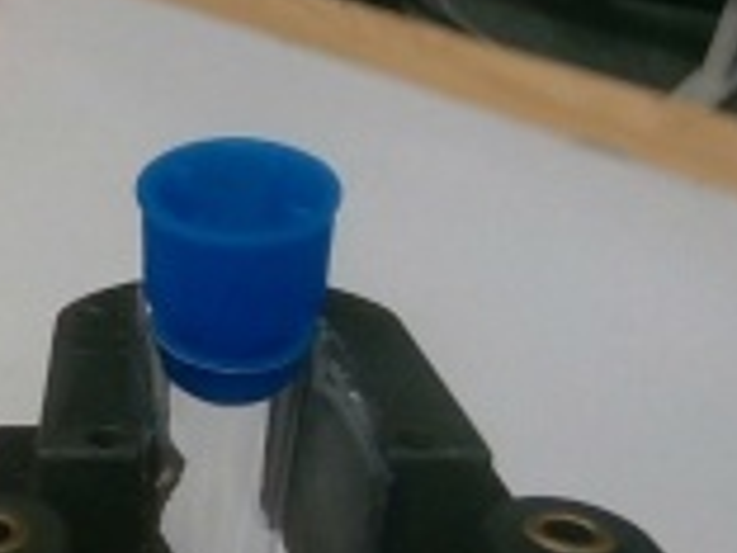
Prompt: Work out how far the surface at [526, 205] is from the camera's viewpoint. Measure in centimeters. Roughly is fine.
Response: 43 centimeters

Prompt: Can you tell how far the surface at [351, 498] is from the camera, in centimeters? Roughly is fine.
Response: 8 centimeters

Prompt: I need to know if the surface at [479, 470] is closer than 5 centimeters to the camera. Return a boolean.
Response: false

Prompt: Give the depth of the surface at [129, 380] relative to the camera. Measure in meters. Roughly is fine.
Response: 0.08 meters

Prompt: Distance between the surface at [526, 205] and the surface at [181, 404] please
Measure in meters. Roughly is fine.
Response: 0.37 meters

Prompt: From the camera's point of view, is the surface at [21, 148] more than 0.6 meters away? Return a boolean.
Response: false

